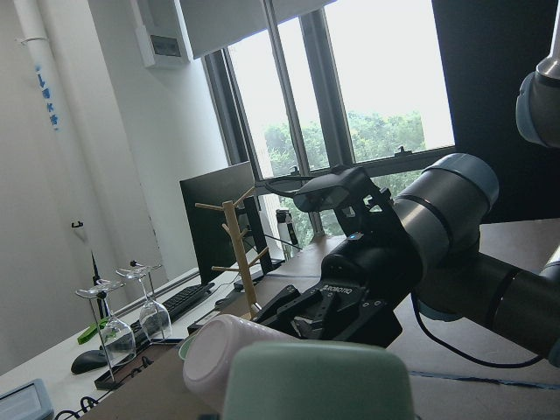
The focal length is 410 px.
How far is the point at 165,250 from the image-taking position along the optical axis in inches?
103.89

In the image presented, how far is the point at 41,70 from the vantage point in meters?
2.44

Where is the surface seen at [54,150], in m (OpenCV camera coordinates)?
(-1.517, -0.413, 2.731)

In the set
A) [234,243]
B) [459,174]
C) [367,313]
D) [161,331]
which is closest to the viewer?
[367,313]

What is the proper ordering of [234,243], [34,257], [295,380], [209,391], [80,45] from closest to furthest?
[295,380] → [209,391] → [234,243] → [80,45] → [34,257]

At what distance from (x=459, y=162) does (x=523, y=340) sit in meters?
0.21

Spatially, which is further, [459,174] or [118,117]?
[118,117]

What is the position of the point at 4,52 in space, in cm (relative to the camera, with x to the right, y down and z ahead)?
(-172.0, -100.1, 252.2)

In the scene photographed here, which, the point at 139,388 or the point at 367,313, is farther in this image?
the point at 139,388

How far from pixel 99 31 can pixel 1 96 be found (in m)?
0.75

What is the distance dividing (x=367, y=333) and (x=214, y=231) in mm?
1015

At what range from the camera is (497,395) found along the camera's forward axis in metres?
0.55

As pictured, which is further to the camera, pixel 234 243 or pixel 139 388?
pixel 234 243

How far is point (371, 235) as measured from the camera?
0.39 metres

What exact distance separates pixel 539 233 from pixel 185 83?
250.4 cm

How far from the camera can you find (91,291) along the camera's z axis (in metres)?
0.97

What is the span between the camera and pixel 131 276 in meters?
1.07

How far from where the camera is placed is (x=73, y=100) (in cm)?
254.2

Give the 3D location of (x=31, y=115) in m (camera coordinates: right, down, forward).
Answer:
(-1.607, -0.624, 2.625)

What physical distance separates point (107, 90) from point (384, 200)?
2440mm

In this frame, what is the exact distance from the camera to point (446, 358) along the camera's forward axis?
660 mm

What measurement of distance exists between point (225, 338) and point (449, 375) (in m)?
0.46

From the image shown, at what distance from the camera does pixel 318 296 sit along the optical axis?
38.1 cm
